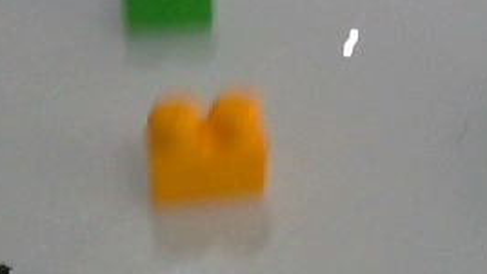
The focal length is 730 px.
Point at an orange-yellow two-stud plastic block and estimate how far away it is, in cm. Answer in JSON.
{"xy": [206, 158], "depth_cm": 37.6}
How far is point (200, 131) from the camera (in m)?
0.375
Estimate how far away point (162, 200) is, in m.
0.392
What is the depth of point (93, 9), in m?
0.549
